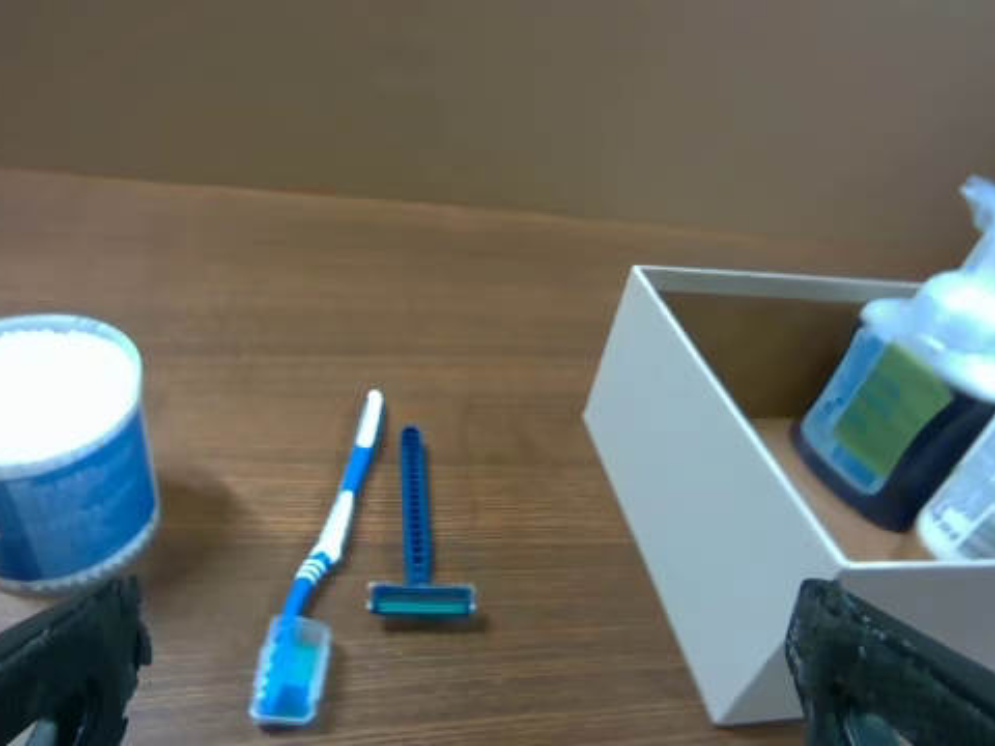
Is the bottle at [927, 376] to the gripper's left or to its right?
The bottle at [927, 376] is positioned to the gripper's right.
Distance the end effector must still advance to draw even with the bottle at [927, 376]?
In the gripper's forward direction, the gap from the tips to the bottle at [927, 376] measures 217 mm.
